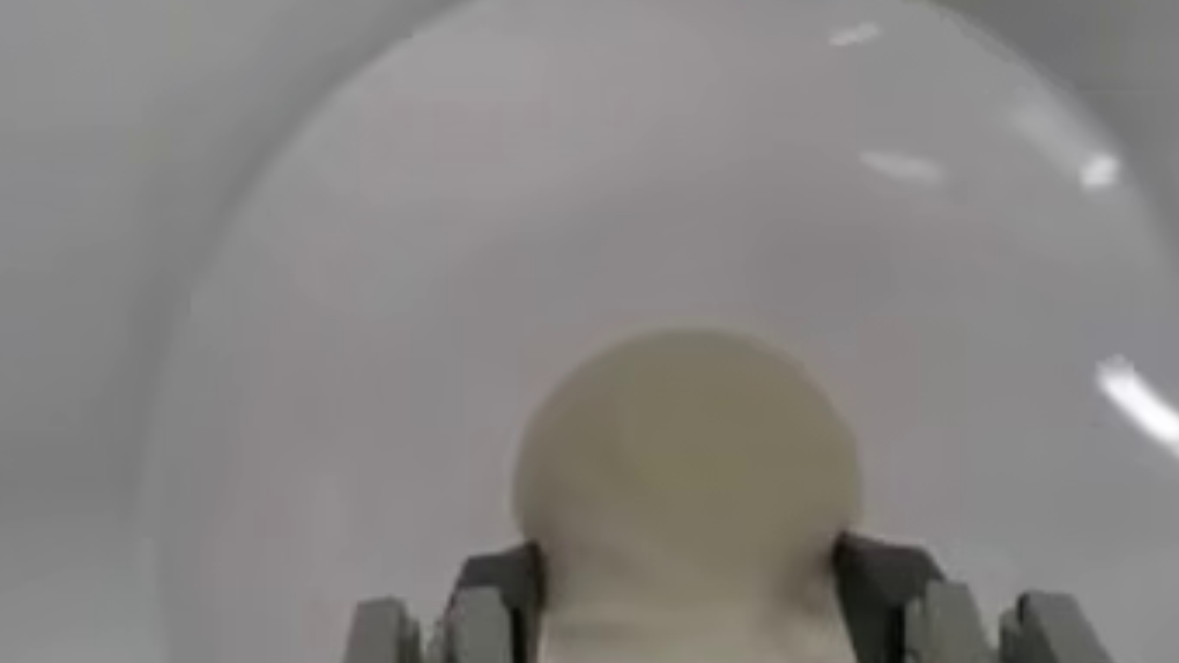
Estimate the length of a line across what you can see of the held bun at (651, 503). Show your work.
Real span ~ 6.9 cm
Edges: (514, 503), (858, 503)
Span in the image = 858 - 514 = 344 px
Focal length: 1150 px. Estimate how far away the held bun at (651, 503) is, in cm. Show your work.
Distance = focal length * real span / span in the image = 1150 * 6.9 / 344 = 23.1 cm
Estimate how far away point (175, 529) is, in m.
0.297
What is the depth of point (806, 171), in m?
0.342
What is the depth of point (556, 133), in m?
0.320
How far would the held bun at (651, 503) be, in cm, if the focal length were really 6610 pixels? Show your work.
Distance = focal length * real span / span in the image = 6610 * 6.9 / 344 = 132.6 cm
